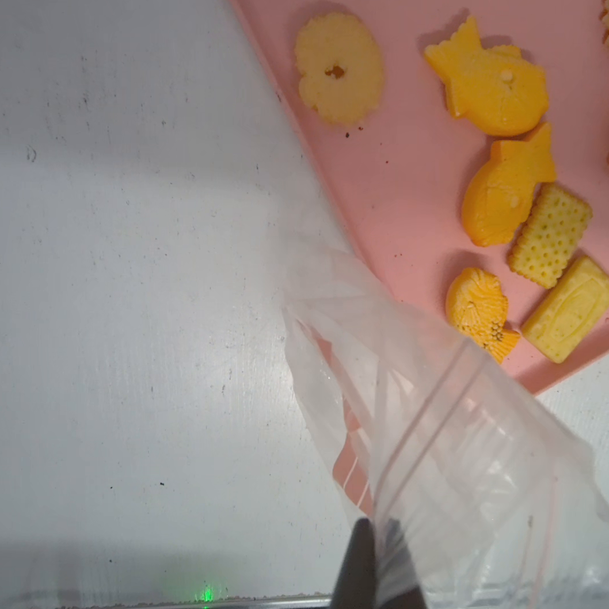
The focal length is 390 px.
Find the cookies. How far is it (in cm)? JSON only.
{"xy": [498, 91], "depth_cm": 18.7}
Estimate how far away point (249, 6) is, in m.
0.173
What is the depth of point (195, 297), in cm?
20.7
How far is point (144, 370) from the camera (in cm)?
21.4
